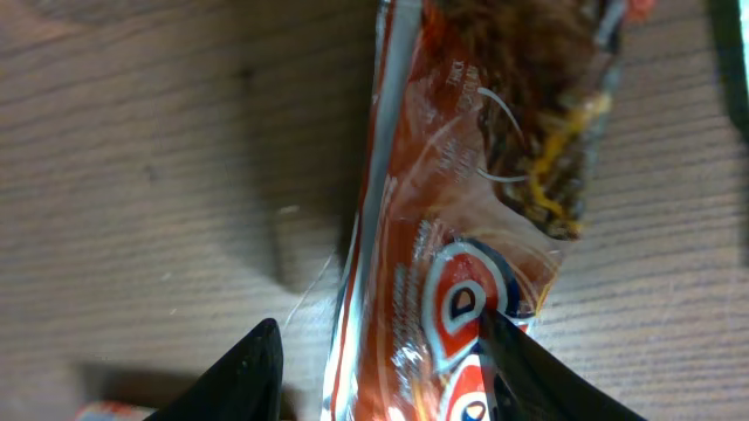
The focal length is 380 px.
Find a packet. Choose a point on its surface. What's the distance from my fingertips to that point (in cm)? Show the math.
Where the fingertips would meet: pixel (370, 348), depth ≈ 9.5 cm
Packet: pixel (497, 74), depth ≈ 7.7 cm
Forward = object depth − fingertip depth = 7.7 − 9.5 = -1.8 cm
Right of the fingertips ≈ 2.6 cm
Down from the fingertips ≈ -6.2 cm
Total distance = √(forward² + right² + down²) = √((-1.8)² + 2.6² + (-6.2)²) = 7.0 cm
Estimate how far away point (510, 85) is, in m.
0.077
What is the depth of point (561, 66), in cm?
7.6
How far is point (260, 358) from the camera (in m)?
0.080
